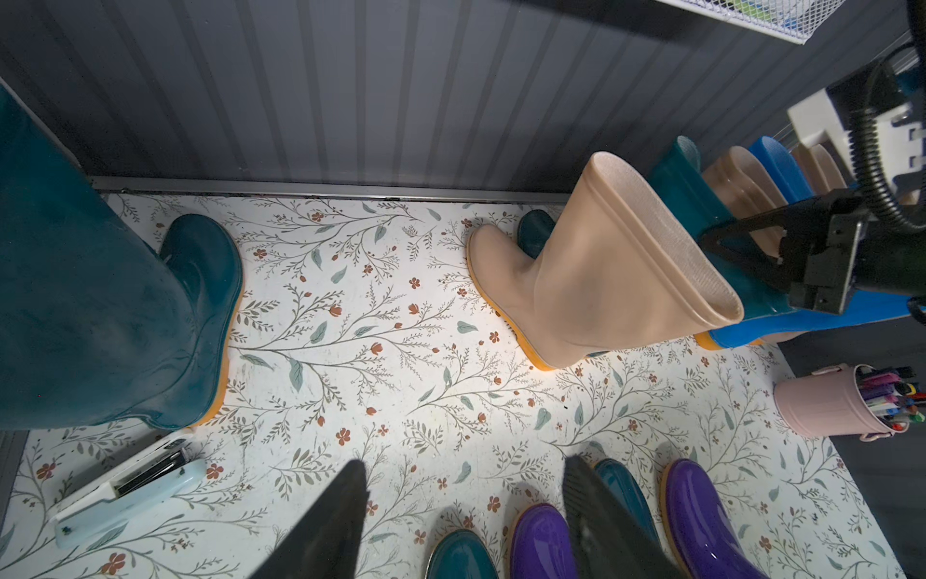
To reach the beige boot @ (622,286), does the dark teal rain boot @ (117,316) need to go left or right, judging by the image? right
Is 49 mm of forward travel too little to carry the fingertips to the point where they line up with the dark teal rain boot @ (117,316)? yes
